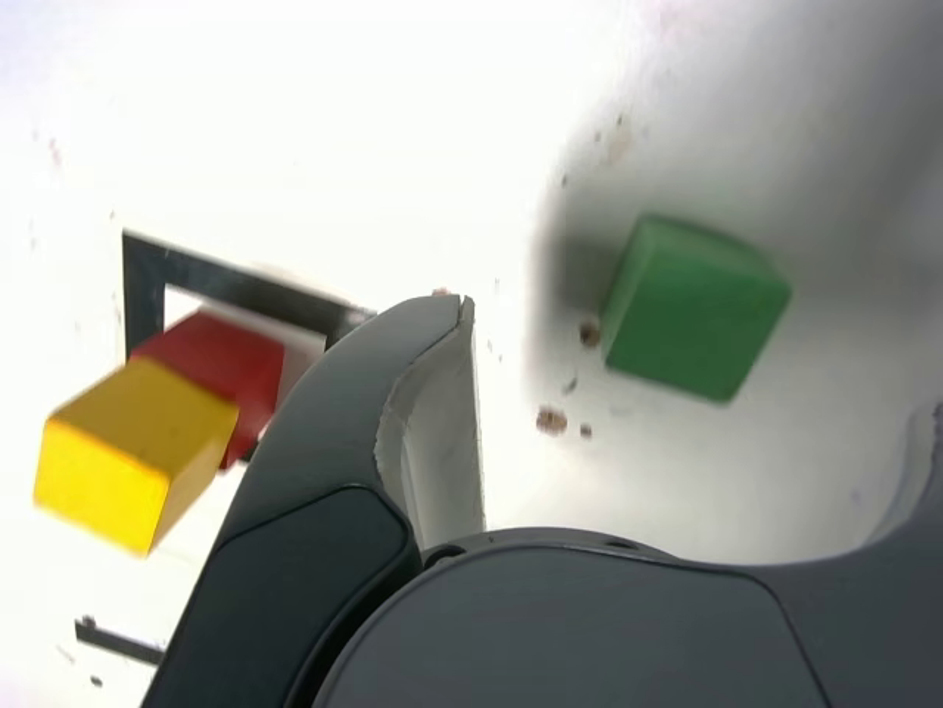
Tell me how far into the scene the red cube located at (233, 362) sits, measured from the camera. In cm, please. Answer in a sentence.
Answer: The red cube located at (233, 362) has a depth from the camera of 21cm.
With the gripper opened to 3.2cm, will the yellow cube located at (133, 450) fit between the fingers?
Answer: no
